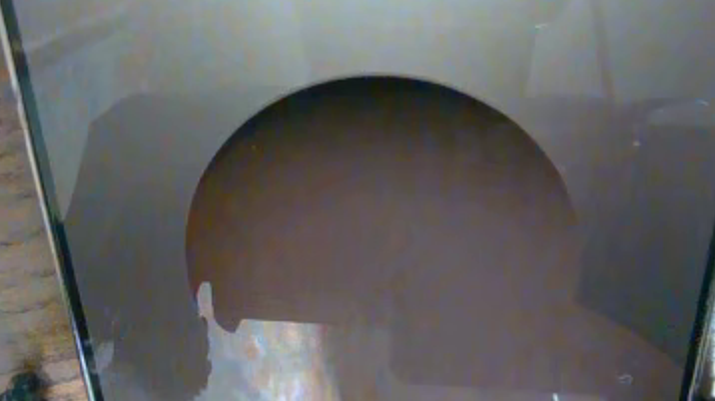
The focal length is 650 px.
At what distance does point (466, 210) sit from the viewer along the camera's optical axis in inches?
2.83

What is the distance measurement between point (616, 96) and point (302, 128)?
33 millimetres

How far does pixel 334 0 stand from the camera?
65 millimetres

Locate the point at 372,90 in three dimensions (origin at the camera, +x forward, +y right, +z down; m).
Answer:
(0.068, 0.002, -0.011)

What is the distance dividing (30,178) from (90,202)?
14mm

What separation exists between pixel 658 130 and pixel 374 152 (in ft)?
0.10

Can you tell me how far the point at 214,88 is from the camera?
0.07m

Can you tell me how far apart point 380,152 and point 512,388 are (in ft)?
0.11

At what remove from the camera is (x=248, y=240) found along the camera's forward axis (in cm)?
7.5

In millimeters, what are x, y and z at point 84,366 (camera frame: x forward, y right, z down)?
(84, -35, 21)

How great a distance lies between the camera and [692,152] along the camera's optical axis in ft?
0.23

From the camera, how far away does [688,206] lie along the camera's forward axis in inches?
2.77

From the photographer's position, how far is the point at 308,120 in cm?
6.9

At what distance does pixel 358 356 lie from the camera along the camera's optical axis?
80 mm

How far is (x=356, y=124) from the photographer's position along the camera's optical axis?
69 mm

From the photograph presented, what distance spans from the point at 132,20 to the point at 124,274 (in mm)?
29

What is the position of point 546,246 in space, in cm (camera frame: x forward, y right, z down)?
(7.3, 2.1, 0.5)
